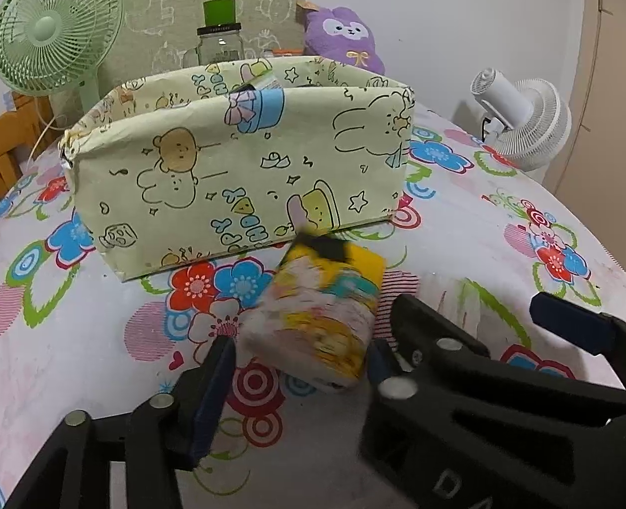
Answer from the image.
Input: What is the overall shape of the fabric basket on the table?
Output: The fabric basket is rectangular.
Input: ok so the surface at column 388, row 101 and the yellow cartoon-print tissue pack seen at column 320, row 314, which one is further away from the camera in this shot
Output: surface at column 388, row 101
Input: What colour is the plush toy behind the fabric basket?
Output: The plush toy is purple.
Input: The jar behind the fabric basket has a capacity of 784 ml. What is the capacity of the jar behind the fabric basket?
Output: 784 ml
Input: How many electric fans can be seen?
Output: Two electric fans can be seen.
